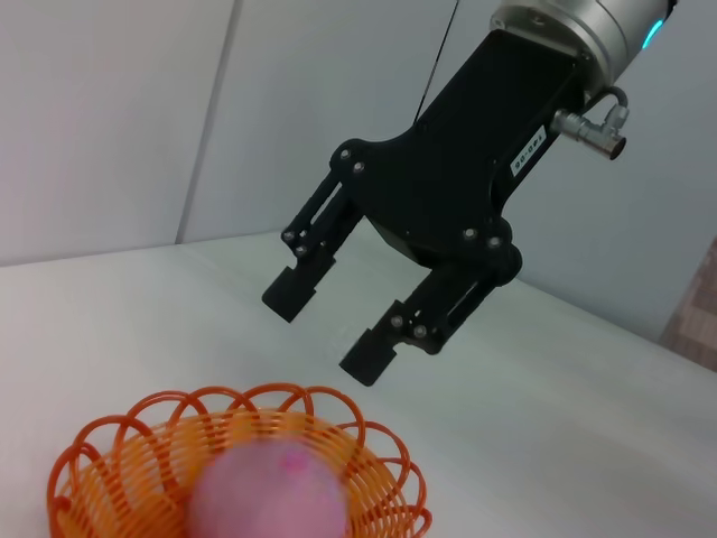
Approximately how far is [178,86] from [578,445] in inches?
15.78

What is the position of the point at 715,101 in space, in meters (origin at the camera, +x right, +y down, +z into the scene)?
(0.399, -0.187, 0.755)

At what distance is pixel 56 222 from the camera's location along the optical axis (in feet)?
1.606

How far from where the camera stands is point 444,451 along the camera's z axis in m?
0.435

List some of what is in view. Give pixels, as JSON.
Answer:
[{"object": "basket", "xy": [106, 450]}]

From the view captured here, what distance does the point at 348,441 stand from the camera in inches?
13.90

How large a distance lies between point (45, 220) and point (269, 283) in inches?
7.41

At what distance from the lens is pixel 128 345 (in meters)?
0.429

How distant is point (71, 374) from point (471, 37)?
66.5 cm

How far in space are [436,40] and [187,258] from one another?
1.460 feet

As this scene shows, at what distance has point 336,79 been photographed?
693 millimetres

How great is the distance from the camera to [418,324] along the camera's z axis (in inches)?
9.51

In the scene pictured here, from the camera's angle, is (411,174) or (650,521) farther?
(650,521)

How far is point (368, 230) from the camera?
0.864 m

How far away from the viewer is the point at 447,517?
1.230 ft

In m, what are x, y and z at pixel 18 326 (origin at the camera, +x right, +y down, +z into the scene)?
(-0.198, 0.033, 0.411)

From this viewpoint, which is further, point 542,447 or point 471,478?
point 542,447

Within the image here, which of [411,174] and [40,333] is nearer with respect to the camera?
[411,174]
